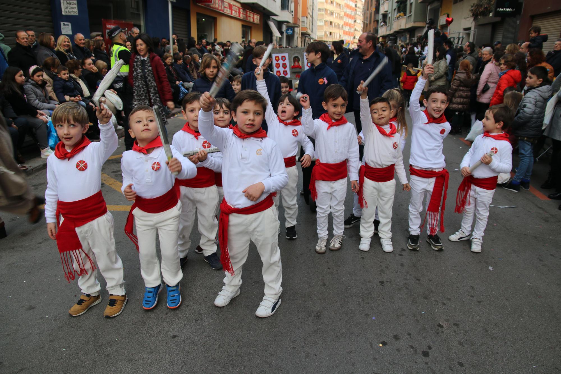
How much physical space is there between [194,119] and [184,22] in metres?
17.2

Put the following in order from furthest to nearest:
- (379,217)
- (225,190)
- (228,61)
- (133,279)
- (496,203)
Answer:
(496,203), (379,217), (133,279), (225,190), (228,61)

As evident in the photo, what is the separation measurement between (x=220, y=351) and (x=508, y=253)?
3189mm

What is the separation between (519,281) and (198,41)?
19678mm

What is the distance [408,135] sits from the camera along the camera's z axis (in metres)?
9.20

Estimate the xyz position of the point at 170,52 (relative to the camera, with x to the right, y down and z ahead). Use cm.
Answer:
(-382, -466, 1297)

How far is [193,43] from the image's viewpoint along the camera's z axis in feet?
51.6

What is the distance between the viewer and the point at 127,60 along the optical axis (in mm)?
5824

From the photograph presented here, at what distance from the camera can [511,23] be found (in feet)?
53.2

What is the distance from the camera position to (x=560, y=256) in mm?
3900

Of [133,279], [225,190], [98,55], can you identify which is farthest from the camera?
[98,55]

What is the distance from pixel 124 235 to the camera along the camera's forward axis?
4270mm

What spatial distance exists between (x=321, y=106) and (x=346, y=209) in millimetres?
1448

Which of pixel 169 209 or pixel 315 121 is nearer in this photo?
pixel 169 209

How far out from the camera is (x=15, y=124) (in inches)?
250

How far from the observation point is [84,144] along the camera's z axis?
9.16 feet

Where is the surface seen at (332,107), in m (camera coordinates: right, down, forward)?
(0.51, -0.78, 3.67)

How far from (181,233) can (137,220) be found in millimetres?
671

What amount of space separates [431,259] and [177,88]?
9385mm

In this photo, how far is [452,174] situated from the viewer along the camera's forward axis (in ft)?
21.6

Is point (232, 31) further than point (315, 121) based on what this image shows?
Yes

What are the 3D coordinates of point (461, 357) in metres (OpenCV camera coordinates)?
(1.22, 1.15, 2.53)
